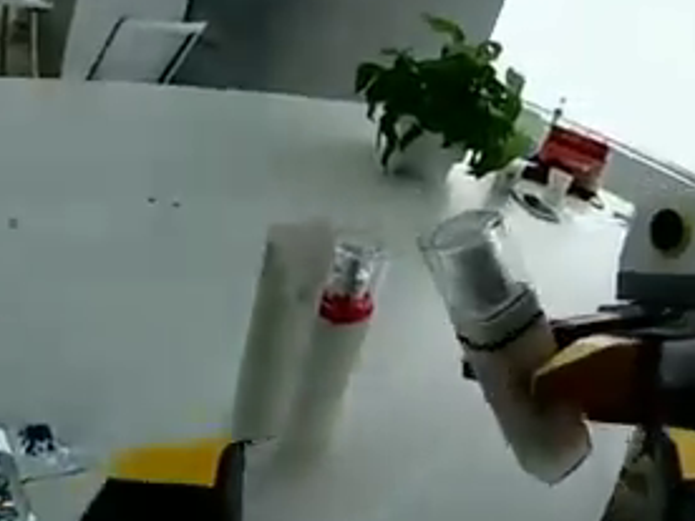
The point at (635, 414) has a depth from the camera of 19.9 centimetres.
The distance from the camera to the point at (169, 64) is 145.6 centimetres.
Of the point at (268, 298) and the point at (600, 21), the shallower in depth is the point at (268, 298).
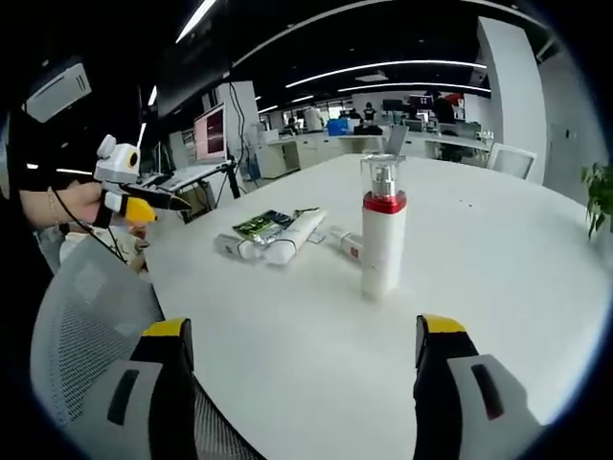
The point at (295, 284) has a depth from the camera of 28.6 centimetres.
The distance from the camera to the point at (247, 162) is 394.7 centimetres.
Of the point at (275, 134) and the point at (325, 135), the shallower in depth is the point at (325, 135).
